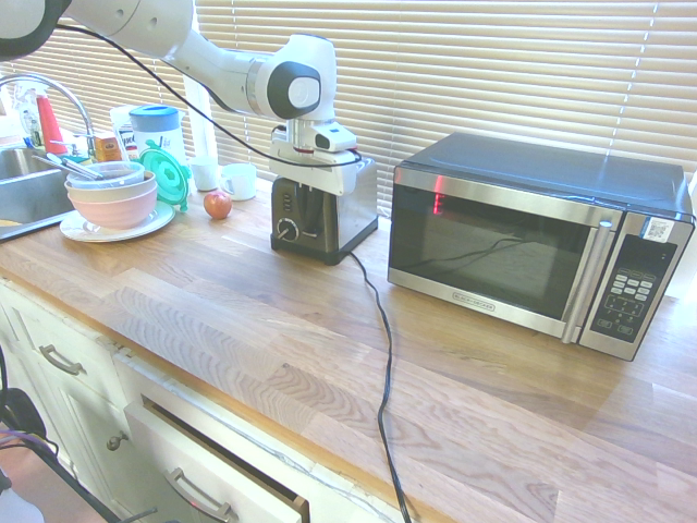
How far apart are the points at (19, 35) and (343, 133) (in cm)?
48.2
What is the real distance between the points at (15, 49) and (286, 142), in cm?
49.8
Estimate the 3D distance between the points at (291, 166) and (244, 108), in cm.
15.7
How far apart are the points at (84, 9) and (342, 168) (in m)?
0.410
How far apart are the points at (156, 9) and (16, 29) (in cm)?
15.9
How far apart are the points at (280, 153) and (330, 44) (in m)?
0.222
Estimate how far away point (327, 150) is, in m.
0.738
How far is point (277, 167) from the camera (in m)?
0.848
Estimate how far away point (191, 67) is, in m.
0.628
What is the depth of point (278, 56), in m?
0.639
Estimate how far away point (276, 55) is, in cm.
64.4
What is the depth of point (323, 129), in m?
0.735
